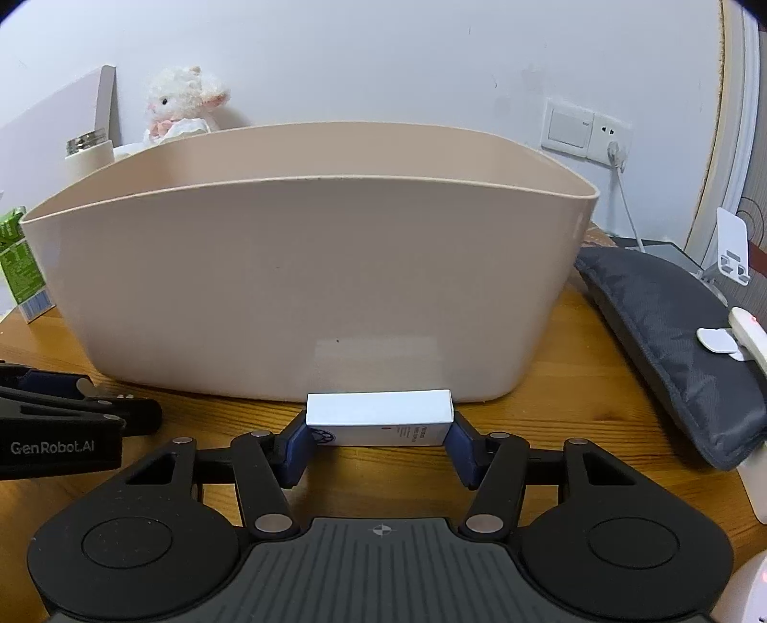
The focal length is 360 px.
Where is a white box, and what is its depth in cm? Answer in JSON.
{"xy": [382, 418], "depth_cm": 12.8}
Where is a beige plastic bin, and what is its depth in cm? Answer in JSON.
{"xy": [281, 262], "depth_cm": 11.6}
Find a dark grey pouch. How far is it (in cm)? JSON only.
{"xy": [653, 305], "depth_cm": 20.6}
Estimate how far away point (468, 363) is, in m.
0.155
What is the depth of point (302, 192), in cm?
9.9
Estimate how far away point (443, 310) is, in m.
0.133
